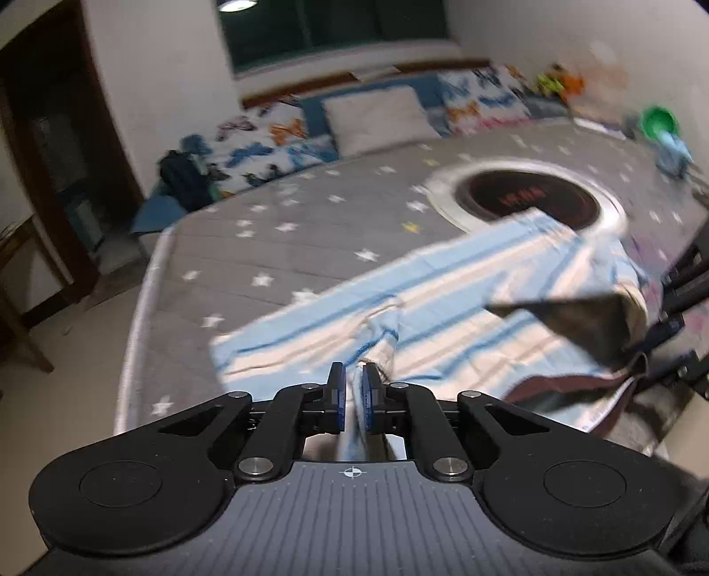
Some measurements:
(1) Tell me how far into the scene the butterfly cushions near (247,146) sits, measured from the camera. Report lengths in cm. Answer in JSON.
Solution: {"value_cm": 156.7}
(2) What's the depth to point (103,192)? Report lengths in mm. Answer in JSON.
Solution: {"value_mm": 2698}
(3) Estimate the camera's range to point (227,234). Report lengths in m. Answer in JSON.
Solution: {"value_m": 0.499}
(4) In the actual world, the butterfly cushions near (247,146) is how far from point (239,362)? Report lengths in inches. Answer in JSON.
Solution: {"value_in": 63.1}
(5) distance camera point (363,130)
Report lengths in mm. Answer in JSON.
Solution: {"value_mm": 1713}
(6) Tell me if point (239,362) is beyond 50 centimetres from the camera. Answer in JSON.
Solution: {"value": false}
